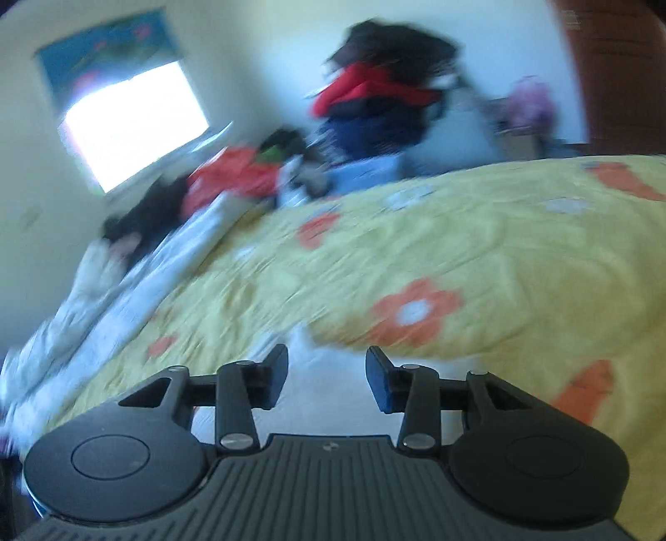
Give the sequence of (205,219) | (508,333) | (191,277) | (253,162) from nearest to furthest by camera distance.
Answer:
(508,333)
(191,277)
(205,219)
(253,162)

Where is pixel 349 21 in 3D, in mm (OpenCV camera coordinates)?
(142, -1900, 1691)

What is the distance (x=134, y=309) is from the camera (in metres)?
0.58

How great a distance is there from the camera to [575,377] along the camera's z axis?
178 mm

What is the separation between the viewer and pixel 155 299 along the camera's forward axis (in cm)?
59.7

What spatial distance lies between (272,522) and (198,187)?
3.849 feet

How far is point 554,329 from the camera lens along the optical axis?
8.71 inches

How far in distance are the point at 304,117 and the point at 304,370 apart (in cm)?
265.8

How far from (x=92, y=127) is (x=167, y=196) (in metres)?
1.44

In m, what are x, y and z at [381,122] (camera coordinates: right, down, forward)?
(0.262, -0.791, 1.414)

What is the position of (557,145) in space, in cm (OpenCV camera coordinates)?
(140.0, -82.3, 138.9)

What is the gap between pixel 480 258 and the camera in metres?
0.34

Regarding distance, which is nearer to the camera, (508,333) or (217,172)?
(508,333)

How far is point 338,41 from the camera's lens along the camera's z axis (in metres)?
1.84

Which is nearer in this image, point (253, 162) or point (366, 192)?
point (366, 192)

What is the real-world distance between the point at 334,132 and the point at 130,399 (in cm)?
172.0

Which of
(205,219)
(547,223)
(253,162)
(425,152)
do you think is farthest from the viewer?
(425,152)

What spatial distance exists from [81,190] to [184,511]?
2.39 meters

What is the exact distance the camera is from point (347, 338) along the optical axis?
1.092 ft

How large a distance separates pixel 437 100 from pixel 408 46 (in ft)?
1.29

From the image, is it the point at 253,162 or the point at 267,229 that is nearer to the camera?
the point at 267,229

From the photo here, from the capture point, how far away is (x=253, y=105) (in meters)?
2.61

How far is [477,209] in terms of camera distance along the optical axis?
16.59 inches
